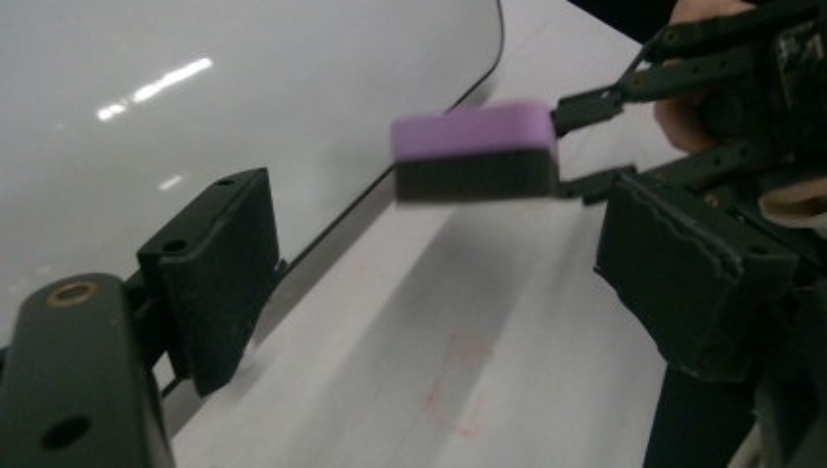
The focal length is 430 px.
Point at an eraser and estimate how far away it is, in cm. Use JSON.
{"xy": [474, 151], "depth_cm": 13.5}
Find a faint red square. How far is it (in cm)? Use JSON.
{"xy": [459, 385], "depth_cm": 21.1}
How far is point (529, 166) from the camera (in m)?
0.133
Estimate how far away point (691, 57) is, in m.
0.178
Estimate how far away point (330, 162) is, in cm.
19.9
